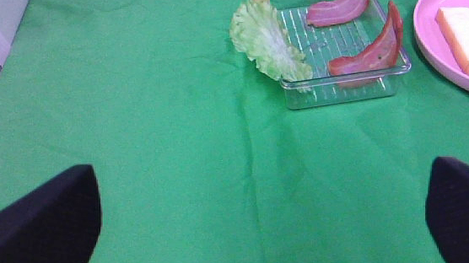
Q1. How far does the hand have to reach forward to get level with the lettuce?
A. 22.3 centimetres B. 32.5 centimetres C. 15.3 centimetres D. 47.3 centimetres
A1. B.

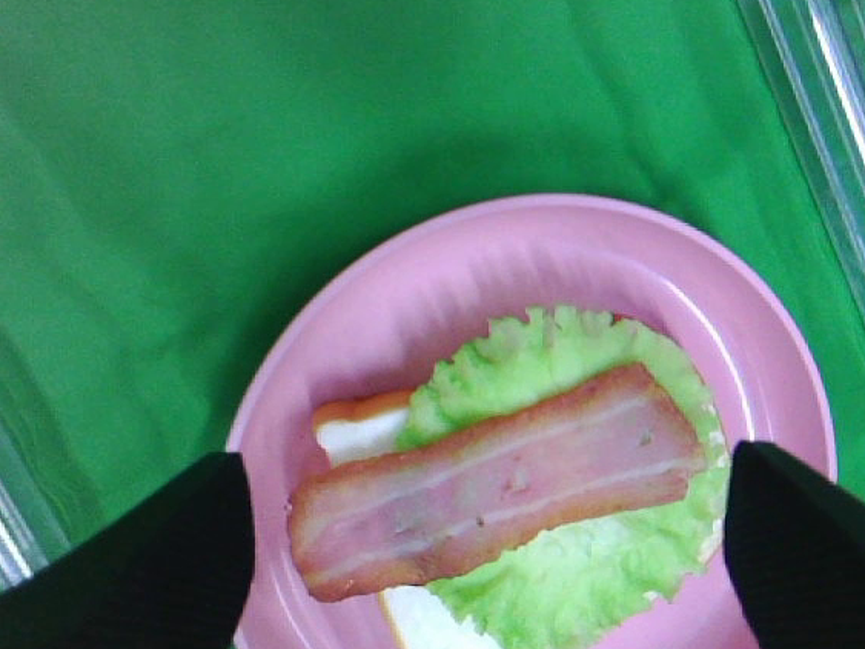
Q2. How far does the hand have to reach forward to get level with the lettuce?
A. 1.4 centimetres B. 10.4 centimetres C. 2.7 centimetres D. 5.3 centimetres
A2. B.

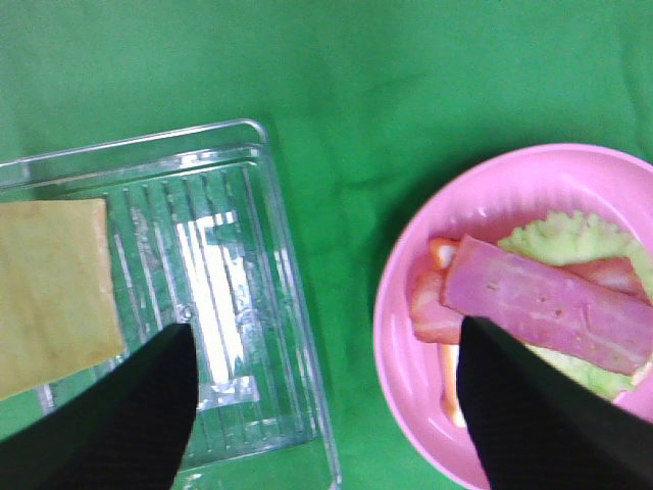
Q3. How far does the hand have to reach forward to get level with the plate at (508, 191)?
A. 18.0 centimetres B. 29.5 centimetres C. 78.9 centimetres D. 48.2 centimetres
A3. A.

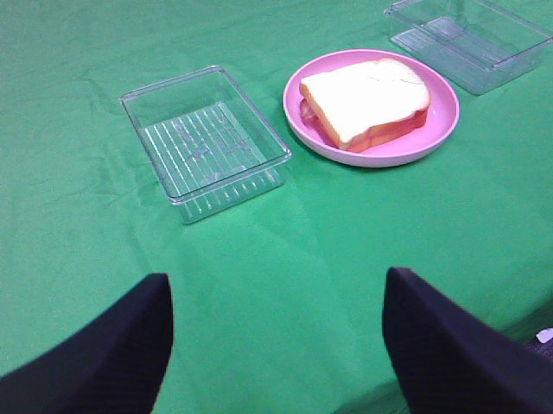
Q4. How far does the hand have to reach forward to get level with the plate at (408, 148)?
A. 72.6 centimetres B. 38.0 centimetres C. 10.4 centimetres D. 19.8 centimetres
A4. B.

